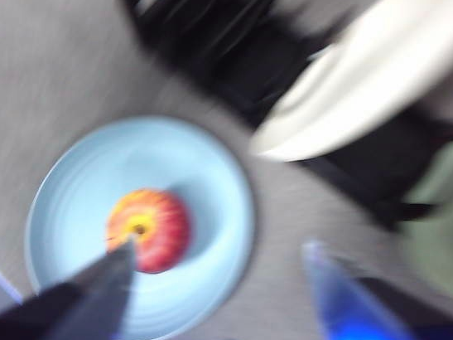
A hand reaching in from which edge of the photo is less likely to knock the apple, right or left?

Right.

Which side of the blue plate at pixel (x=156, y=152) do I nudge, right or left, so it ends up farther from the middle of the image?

Right.

